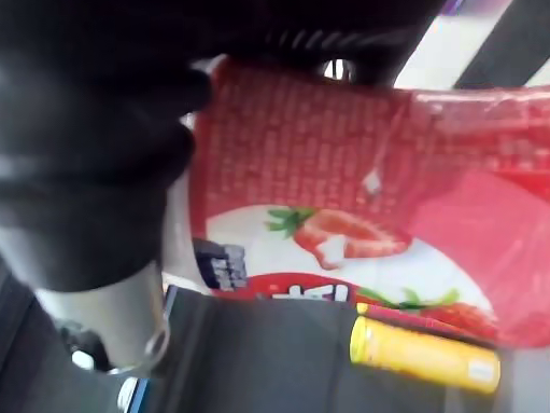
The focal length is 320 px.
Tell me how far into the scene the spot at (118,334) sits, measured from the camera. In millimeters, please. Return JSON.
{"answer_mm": 70}

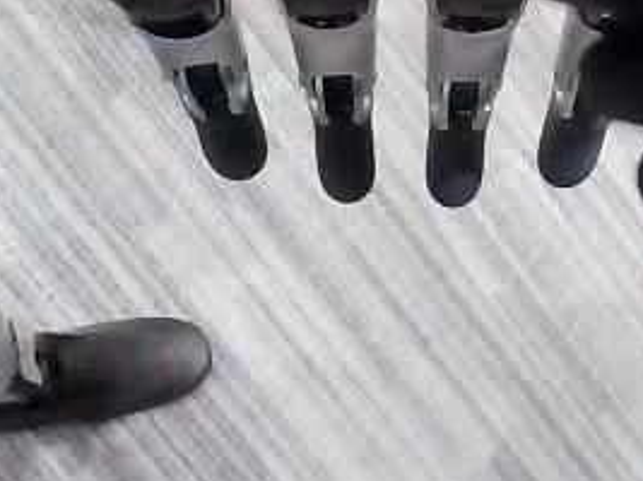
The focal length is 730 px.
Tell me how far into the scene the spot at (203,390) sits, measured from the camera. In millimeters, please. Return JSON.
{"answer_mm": 548}

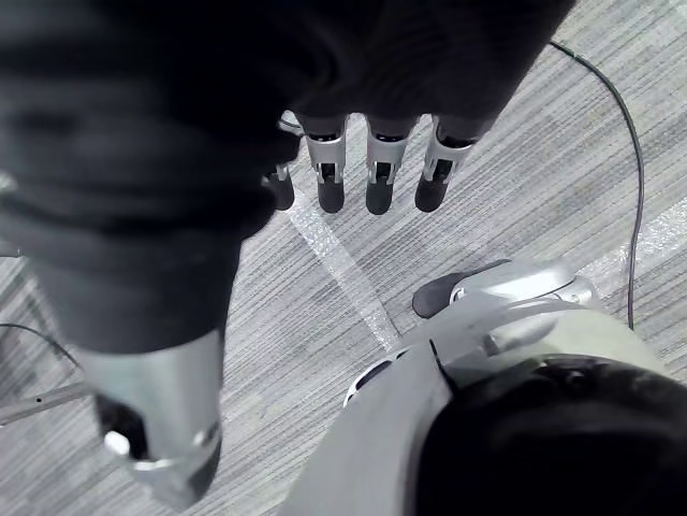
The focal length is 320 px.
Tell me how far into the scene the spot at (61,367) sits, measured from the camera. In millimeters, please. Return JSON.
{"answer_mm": 849}

